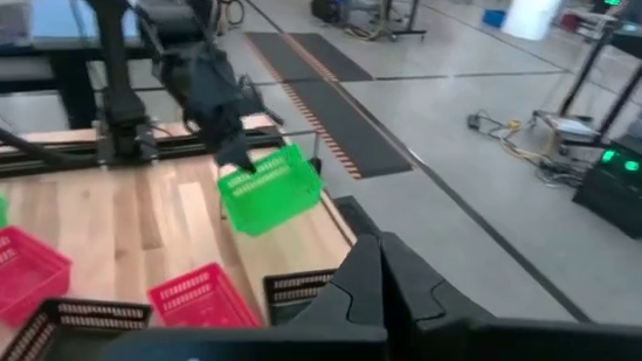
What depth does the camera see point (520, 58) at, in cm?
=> It's roughly 504.8 cm from the lens.
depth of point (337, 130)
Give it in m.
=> The camera is 2.969 m from point (337, 130).
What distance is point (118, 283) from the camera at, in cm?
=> Maybe 64.3 cm.
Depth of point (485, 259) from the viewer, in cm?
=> It's roughly 200.3 cm from the lens.
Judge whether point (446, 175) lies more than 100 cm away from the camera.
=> Yes.
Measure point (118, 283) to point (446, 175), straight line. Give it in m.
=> 2.347 m or so.
